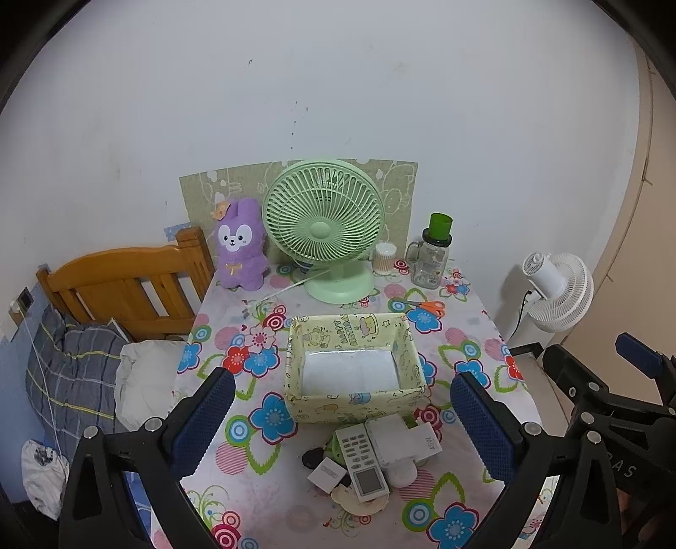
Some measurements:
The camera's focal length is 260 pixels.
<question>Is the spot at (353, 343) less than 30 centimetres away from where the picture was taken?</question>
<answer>No</answer>
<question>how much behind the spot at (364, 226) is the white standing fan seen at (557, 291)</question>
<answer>Around 20.3 centimetres</answer>
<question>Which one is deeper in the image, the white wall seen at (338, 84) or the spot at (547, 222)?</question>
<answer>The spot at (547, 222)</answer>
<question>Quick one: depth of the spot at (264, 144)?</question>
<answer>Around 49.8 centimetres</answer>
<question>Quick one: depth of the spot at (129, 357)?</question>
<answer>Around 54.0 centimetres</answer>
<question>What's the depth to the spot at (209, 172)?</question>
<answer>Around 51.9 centimetres</answer>
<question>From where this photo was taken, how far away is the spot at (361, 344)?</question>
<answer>Around 47.1 centimetres</answer>
